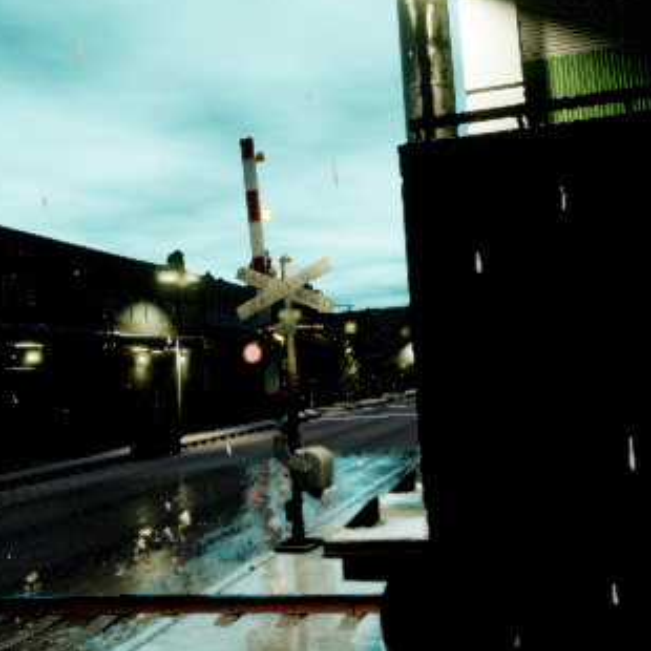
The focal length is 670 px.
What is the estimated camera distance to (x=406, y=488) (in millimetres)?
7998

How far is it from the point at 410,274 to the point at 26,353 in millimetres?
32051

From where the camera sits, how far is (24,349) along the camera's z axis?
34265 mm

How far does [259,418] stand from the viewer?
57.3 metres

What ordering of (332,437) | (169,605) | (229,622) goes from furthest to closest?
(332,437) > (169,605) > (229,622)

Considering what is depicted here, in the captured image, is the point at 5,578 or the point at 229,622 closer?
the point at 229,622

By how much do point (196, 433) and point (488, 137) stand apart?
43210mm

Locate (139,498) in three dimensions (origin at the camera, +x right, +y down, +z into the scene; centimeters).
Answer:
(-544, 518, 2171)

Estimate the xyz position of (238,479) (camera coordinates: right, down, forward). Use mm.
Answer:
(-2794, 5202, 23931)

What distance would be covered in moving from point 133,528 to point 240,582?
7.42 metres

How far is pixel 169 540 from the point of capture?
15.2 m

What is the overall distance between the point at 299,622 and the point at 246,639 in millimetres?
672

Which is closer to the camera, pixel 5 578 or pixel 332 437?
pixel 5 578

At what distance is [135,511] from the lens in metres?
19.5

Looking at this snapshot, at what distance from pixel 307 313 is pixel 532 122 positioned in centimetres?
6500

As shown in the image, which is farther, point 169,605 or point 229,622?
point 169,605

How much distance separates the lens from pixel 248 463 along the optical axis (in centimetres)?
2883

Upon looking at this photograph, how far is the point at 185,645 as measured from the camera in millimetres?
8175

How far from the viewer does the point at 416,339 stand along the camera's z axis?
584 centimetres

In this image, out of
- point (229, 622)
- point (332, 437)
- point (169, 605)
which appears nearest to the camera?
point (229, 622)

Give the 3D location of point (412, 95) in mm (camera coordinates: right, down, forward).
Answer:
(1641, -4252, 12067)

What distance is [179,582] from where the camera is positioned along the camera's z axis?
11843 millimetres

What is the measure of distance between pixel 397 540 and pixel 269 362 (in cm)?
677
